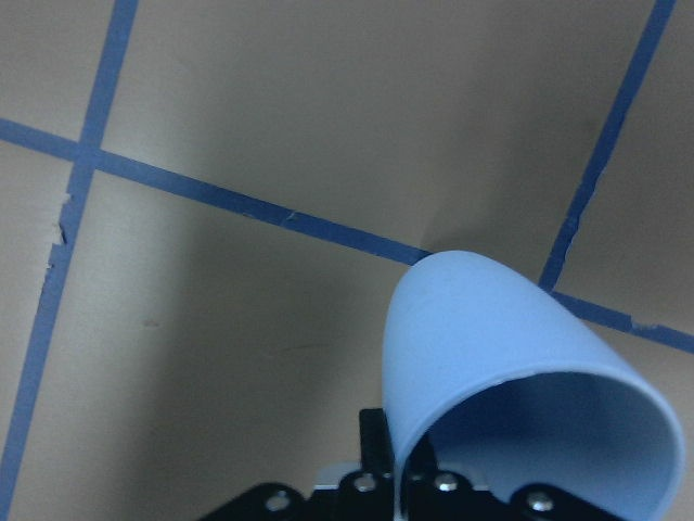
Input: Check: point (x=8, y=93) nearer than 60 cm to camera?
Output: yep
Input: Identify whichever of point (x=602, y=433) and point (x=301, y=73) lies farther from the camera.
Output: point (x=301, y=73)
Input: Can you see whether point (x=619, y=474) or point (x=105, y=256) is farther from the camera?
Output: point (x=105, y=256)
Input: Find the distance between point (x=10, y=53) and the camera.
Output: about 22.1 cm
